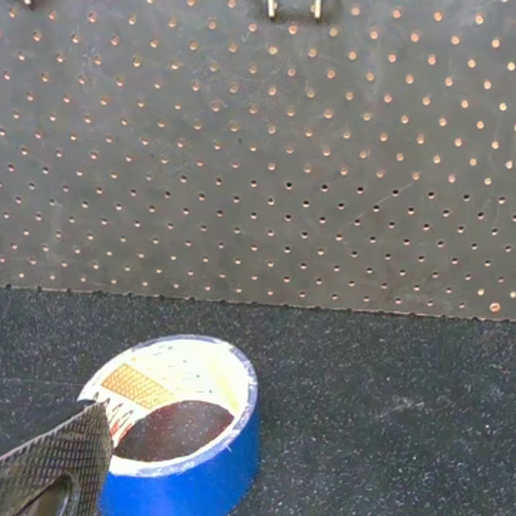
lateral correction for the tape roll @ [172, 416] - left
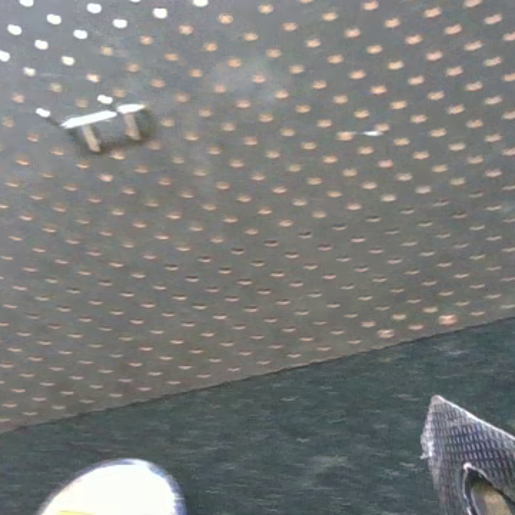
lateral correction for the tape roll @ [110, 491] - left
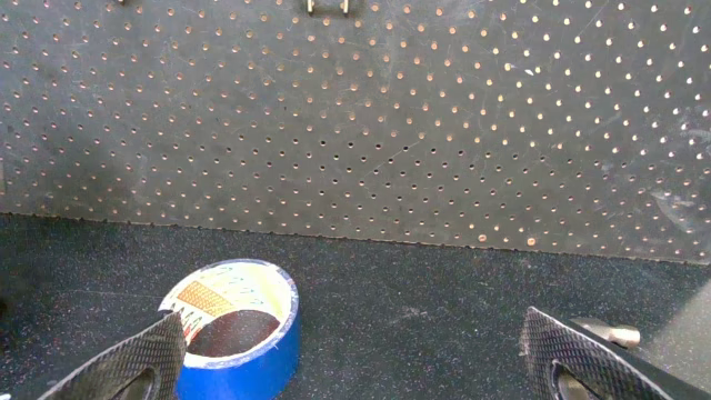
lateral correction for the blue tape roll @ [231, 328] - left
